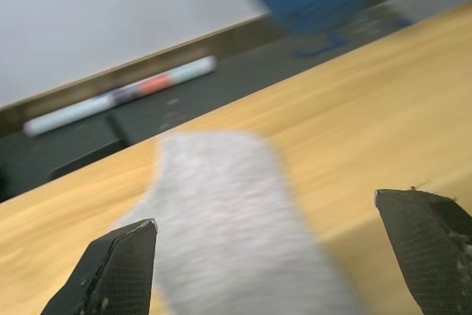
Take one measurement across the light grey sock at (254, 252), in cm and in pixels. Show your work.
Actual span ≈ 7.7 cm
Edge pixels: (166, 303), (305, 224)
Span in the image = √((305 − 166)² + (303 − 224)²) = 160 px
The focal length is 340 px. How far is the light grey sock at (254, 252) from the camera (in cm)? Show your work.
Depth = focal length × actual span ÷ span in the image = 340 × 7.7 ÷ 160 = 16.4 cm
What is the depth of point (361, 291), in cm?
15.5
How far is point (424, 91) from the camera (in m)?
0.213
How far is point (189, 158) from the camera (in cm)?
19.9
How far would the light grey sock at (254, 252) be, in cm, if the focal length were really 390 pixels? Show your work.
Depth = focal length × actual span ÷ span in the image = 390 × 7.7 ÷ 160 = 18.8 cm
